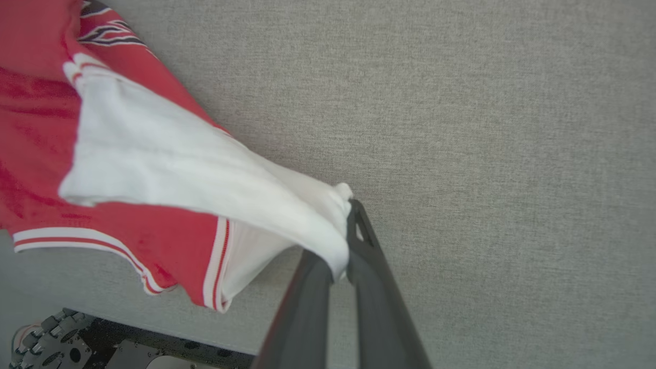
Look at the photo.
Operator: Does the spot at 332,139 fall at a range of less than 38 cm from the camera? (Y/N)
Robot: Y
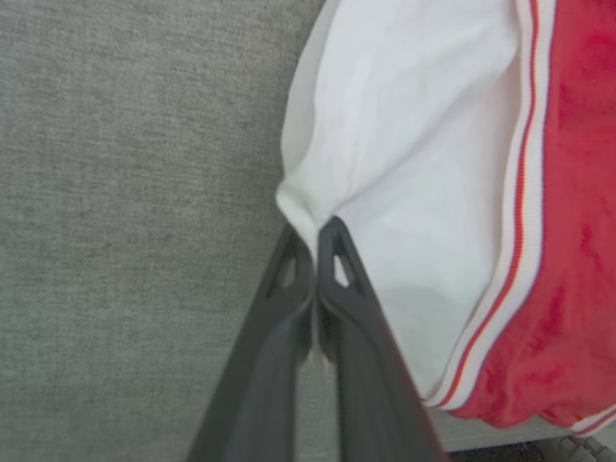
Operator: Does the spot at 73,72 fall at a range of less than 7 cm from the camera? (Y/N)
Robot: N
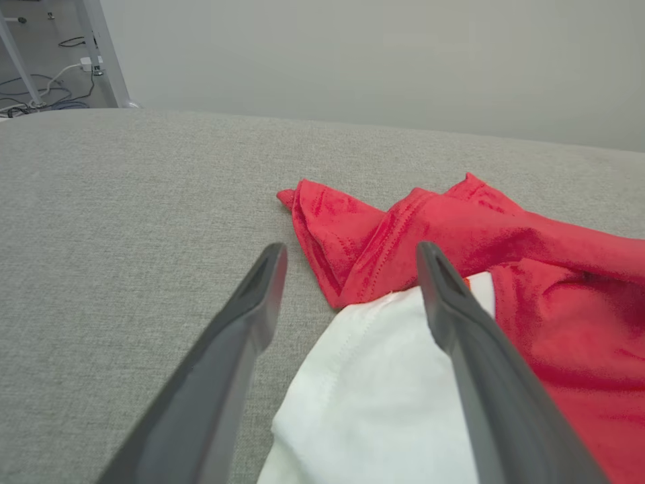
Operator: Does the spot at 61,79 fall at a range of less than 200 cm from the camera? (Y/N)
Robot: Y
